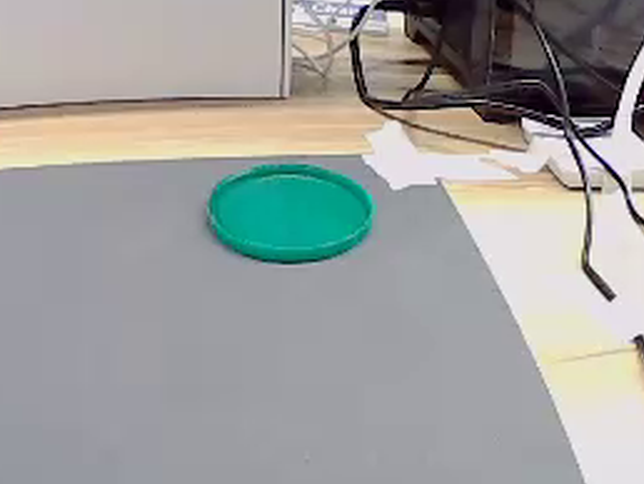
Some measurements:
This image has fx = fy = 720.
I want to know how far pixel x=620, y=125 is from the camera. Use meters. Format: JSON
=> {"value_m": 0.449}
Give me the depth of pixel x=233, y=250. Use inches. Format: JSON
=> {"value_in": 13.7}
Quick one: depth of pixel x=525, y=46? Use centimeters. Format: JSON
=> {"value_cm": 48.4}
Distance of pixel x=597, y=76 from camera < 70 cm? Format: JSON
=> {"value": true}
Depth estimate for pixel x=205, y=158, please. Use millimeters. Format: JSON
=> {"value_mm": 429}
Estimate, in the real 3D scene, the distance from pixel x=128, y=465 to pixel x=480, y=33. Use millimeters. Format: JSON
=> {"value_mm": 396}
